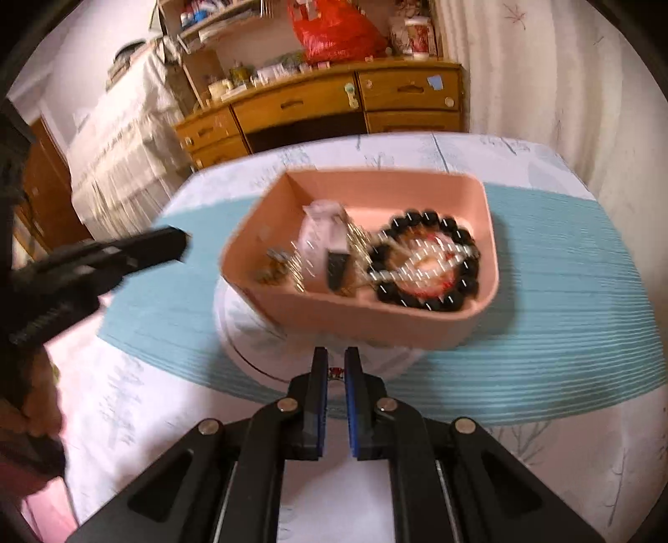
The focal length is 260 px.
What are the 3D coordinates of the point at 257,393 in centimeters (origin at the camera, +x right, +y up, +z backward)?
(-5.2, -7.1, -15.5)

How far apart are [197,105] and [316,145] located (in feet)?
3.812

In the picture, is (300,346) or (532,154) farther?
(532,154)

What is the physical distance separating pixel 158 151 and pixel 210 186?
0.955 m

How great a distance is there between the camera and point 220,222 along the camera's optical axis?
0.285 meters

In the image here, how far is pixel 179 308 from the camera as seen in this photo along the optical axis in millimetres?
218

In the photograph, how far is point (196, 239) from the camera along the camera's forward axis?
0.913 feet

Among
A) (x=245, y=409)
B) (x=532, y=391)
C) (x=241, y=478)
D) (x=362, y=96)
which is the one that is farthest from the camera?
(x=362, y=96)

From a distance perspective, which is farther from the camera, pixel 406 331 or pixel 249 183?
pixel 249 183

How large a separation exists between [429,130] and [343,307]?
2.900ft

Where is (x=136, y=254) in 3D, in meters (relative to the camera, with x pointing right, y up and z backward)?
(-0.101, 0.017, -0.100)

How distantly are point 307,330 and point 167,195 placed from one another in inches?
51.43

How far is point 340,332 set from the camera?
15.9cm

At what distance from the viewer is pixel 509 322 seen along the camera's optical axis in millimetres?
141

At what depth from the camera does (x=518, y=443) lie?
3.84 inches

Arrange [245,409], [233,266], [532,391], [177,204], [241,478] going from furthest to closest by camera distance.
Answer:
[177,204] > [233,266] > [245,409] > [532,391] > [241,478]

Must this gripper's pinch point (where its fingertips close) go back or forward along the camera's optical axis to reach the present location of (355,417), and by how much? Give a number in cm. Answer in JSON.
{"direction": "back", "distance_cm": 6.1}

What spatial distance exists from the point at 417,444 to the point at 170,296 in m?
0.267

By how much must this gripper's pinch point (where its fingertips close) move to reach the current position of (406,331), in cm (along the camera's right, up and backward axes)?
(3.7, 1.3, -0.2)

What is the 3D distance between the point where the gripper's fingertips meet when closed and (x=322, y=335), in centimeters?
4.2

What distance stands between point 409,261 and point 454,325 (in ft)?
0.236

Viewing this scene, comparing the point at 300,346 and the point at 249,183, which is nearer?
the point at 300,346

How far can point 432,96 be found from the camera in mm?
618

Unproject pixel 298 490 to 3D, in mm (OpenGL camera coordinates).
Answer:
(-21, -118, -113)

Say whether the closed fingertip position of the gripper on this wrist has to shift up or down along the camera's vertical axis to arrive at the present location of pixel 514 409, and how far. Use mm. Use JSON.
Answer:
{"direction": "down", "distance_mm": 36}

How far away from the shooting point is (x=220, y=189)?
345 mm

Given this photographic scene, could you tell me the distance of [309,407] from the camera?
71mm
